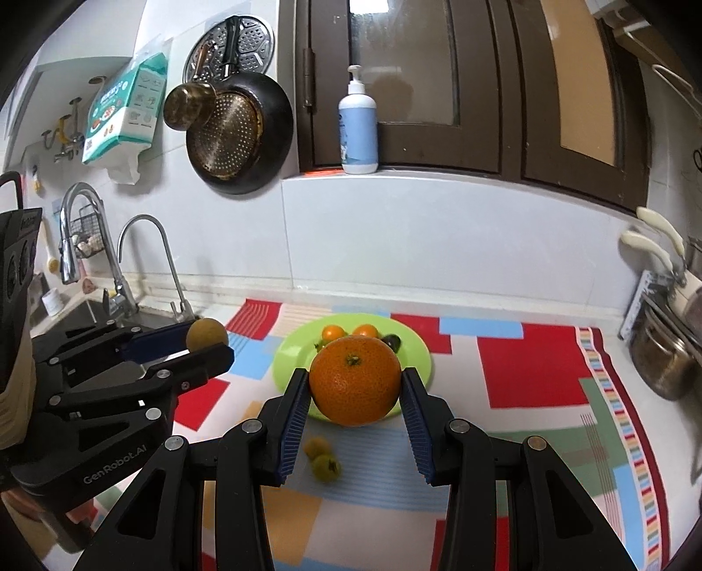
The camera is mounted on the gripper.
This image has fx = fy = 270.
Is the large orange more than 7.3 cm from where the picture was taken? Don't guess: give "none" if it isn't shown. yes
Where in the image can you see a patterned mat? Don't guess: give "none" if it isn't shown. <527, 378>
